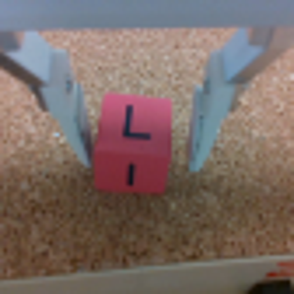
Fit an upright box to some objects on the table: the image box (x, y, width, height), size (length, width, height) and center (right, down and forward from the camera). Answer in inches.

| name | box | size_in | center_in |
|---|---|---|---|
| red letter cube | [94, 94, 78, 98] | [1.9, 1.5, 0.9] | [-0.3, 0.0, 7.6] |

